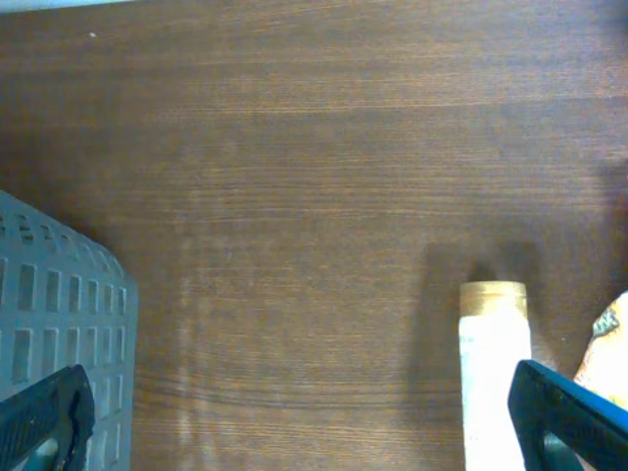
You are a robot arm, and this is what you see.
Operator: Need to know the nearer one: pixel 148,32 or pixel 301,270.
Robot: pixel 301,270
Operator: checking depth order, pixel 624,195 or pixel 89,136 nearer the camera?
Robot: pixel 624,195
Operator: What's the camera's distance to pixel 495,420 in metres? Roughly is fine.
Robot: about 0.30 meters
